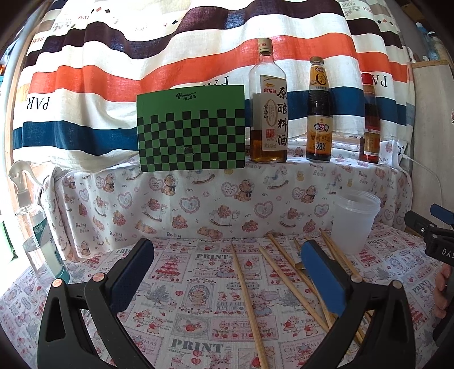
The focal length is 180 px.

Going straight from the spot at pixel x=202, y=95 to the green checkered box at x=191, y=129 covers 5.6 cm.
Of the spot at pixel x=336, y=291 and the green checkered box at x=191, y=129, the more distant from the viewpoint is the green checkered box at x=191, y=129.
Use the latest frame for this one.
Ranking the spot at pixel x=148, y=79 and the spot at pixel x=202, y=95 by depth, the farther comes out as the spot at pixel x=148, y=79.
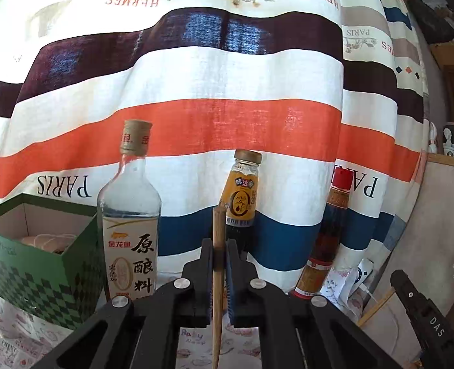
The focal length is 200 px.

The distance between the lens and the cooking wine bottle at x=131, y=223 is 17.8 cm.
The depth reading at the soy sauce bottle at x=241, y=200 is 23.0 cm.
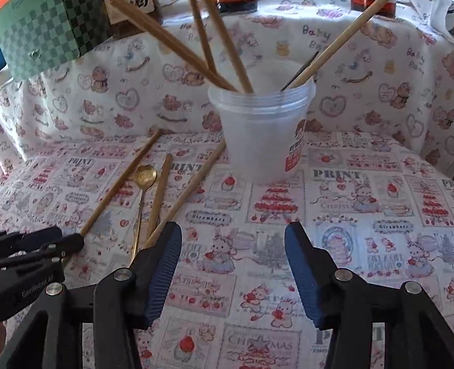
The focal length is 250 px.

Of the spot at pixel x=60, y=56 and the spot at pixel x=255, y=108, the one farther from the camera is the spot at pixel x=60, y=56.
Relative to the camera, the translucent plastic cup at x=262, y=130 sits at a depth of 19.5 cm.
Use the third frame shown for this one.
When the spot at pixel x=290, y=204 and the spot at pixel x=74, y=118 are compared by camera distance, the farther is the spot at pixel x=74, y=118.
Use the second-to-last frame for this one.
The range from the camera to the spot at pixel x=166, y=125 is 21.1 cm.
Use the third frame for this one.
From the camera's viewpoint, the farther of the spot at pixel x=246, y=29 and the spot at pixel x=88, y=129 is the spot at pixel x=88, y=129.
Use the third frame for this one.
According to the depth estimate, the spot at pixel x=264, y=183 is 24.8 cm from the camera.
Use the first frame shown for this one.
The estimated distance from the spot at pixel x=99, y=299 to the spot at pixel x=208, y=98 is 26.2 cm.
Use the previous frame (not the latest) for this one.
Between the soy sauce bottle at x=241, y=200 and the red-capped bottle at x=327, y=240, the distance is 18.5 cm.
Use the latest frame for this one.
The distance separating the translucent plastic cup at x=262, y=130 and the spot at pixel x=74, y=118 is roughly 30.7 cm.
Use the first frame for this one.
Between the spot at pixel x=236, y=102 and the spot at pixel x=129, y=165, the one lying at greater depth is the spot at pixel x=129, y=165.
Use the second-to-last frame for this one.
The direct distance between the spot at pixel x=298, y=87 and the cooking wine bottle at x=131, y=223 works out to 22.9 cm.
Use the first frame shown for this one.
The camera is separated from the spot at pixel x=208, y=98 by 23.3 cm.
